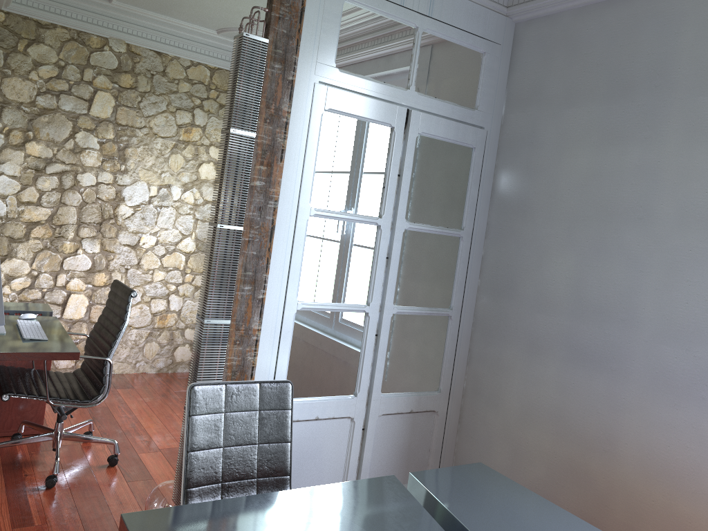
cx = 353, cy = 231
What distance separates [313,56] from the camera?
2706mm

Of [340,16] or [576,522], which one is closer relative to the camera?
[576,522]

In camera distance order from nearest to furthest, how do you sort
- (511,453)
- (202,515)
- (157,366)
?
(202,515)
(511,453)
(157,366)

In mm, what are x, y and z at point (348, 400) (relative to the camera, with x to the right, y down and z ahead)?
(-29, 823, 2976)

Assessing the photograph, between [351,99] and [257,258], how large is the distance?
2.80 feet

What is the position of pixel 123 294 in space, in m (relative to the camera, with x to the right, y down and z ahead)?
(-1.32, 0.36, 3.51)

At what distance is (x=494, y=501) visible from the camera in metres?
2.18

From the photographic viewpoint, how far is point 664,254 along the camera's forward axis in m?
2.53

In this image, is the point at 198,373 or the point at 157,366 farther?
the point at 157,366

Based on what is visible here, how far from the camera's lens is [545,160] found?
10.2 ft

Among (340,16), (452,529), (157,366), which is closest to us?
(452,529)

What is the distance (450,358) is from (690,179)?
1.49 m

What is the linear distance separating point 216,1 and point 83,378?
106 inches

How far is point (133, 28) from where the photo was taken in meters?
5.03

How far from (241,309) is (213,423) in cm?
53

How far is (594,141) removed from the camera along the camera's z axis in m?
2.87

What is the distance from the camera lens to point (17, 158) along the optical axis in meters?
4.70

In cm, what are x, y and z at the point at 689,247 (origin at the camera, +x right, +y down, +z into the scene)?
(134, 7, 245)

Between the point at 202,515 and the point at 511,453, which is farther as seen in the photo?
the point at 511,453

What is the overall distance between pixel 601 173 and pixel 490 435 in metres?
1.45

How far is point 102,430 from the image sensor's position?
4000mm

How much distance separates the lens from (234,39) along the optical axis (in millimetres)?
2578

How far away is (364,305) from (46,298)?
317 centimetres
